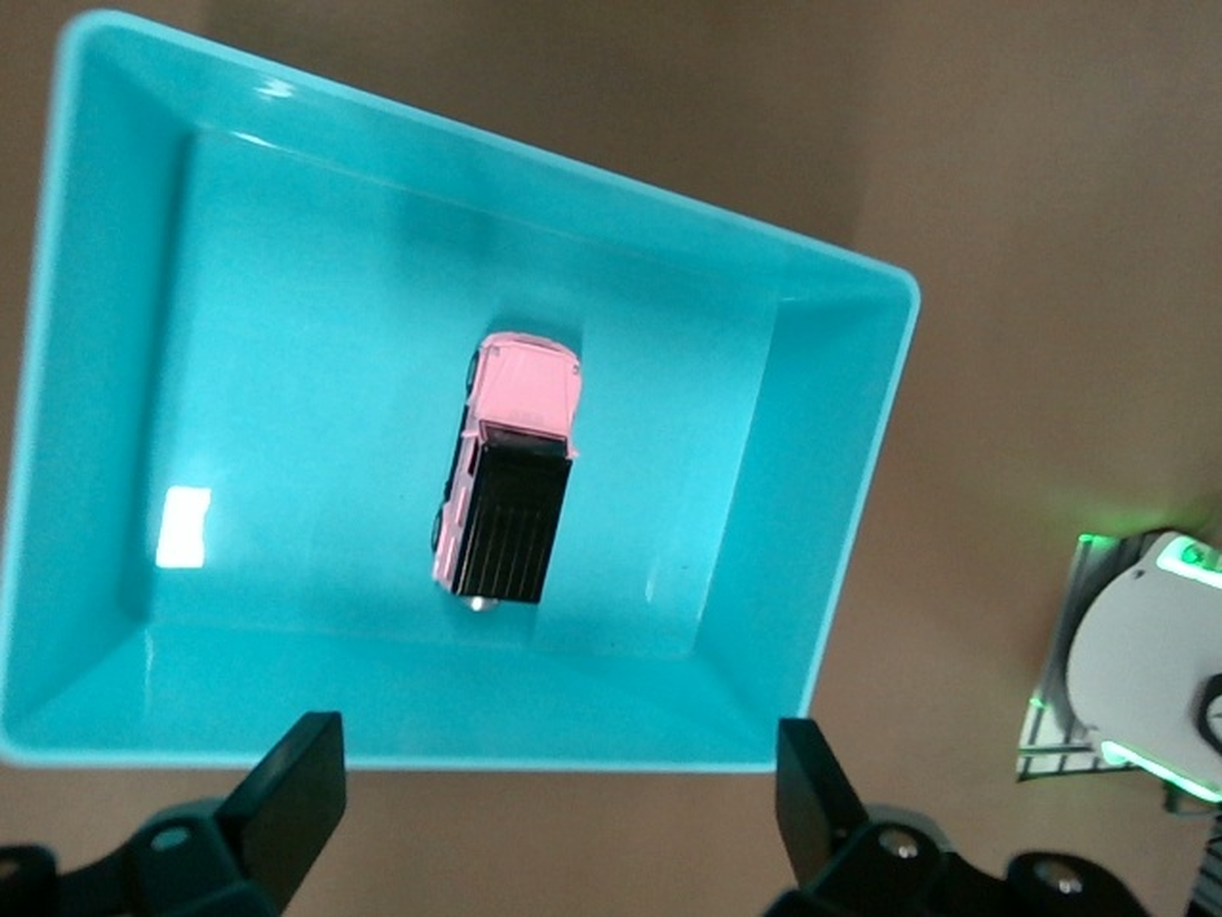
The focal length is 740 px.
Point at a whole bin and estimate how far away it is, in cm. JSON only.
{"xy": [841, 497], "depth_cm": 35.0}
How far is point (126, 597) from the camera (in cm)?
33.1
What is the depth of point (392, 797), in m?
0.40
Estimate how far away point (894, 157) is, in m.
0.42
